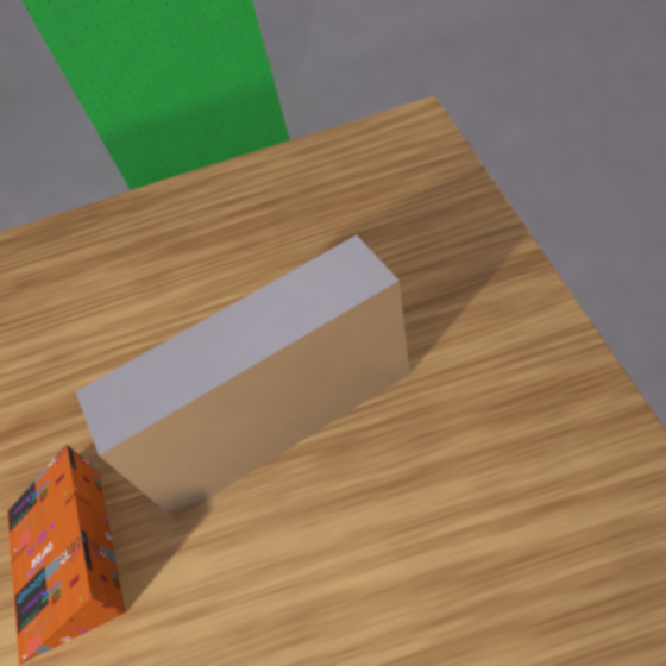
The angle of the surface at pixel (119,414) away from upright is 90 degrees.
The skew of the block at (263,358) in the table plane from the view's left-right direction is 31 degrees.
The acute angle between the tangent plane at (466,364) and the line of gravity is 90 degrees.
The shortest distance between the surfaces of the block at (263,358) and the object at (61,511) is 29 mm.
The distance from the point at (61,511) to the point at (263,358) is 132 mm.
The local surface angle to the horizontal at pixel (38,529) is 33 degrees.
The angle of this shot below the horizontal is 54 degrees.
